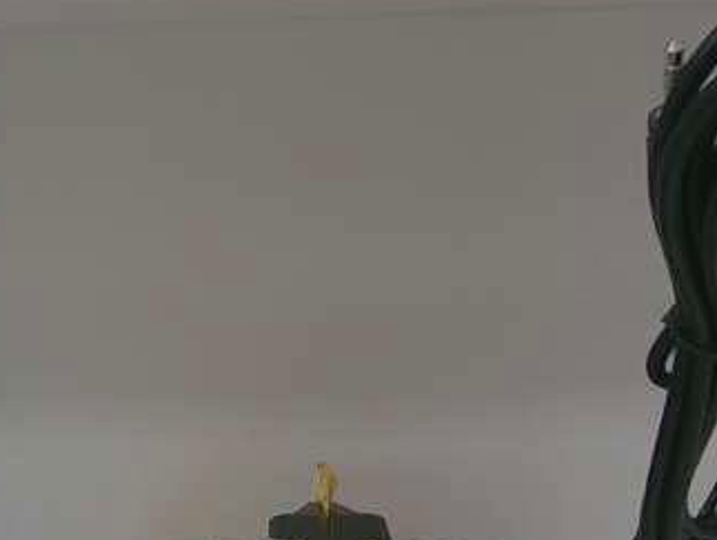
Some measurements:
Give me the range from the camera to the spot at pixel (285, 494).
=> 478 mm from the camera.
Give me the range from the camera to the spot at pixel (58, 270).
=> 458 mm from the camera.
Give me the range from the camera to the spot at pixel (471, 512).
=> 484 mm from the camera.
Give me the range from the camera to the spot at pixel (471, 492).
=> 483 mm from the camera.
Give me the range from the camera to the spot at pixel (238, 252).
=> 461 mm from the camera.
